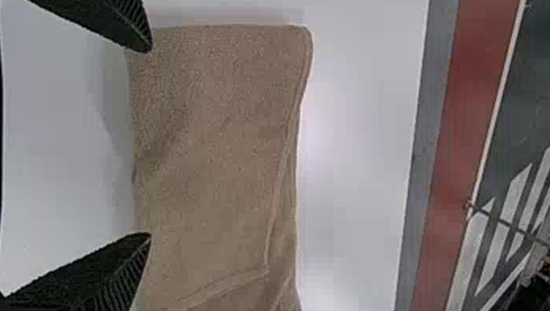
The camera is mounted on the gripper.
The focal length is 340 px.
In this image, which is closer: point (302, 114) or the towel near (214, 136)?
the towel near (214, 136)
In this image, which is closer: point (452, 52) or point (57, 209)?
point (57, 209)
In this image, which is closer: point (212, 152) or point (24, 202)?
point (24, 202)
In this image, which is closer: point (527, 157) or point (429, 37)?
point (429, 37)
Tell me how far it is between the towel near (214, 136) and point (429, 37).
About 75.9 in apart.
